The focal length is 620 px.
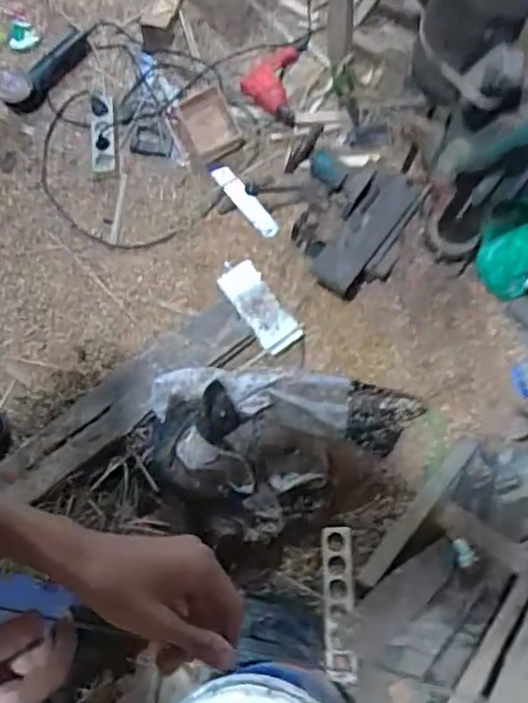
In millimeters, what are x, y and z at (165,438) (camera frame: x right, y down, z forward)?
(-198, 173, 1223)

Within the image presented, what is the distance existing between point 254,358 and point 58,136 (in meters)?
0.736

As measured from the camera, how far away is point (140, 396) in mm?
1250

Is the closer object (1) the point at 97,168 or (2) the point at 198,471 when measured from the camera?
(2) the point at 198,471

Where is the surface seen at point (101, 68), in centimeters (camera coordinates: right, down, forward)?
(-41.2, -71.6, 155.8)

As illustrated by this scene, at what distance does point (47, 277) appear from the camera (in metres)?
1.407

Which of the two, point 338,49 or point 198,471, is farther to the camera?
point 338,49

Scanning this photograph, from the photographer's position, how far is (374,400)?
1215 mm

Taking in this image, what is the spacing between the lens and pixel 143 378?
1.264 metres

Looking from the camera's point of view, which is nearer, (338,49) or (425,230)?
(425,230)

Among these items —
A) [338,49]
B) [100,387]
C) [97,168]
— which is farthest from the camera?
[338,49]

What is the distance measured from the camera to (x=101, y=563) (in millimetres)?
391

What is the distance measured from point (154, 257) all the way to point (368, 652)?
0.936 meters

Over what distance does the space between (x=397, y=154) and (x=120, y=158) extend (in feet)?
2.145

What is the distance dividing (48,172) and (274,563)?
1029mm

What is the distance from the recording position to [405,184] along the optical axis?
4.181 ft

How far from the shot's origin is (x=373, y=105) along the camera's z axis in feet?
5.054

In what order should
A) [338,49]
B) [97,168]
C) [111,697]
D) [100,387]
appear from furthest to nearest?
[338,49] → [97,168] → [100,387] → [111,697]

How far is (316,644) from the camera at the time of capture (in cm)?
116.0

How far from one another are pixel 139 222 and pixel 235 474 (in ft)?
2.140

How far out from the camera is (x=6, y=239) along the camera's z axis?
4.645 feet

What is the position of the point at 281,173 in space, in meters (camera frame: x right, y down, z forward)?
(0.040, -0.423, 1.483)

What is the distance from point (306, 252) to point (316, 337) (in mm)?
184
